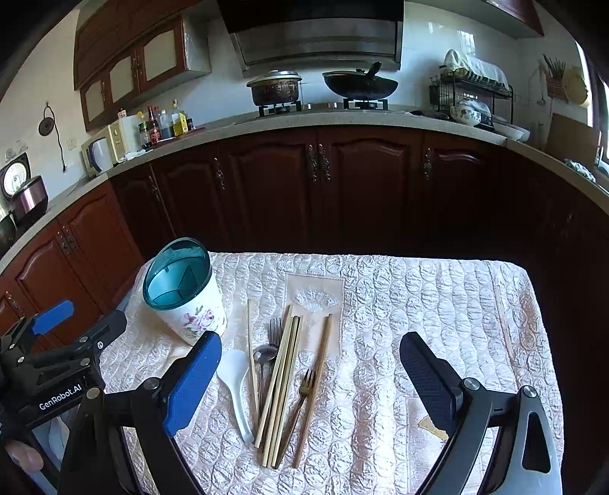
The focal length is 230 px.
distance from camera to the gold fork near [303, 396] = 27.6 centimeters
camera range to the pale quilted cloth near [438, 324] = 32.5 centimeters
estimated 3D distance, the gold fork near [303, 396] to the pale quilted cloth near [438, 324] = 23.3 centimeters
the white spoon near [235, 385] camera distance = 29.3 centimeters
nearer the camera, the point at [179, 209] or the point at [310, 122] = The point at [310, 122]
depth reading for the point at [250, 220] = 102.6 centimeters
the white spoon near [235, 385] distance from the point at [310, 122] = 80.4 centimeters
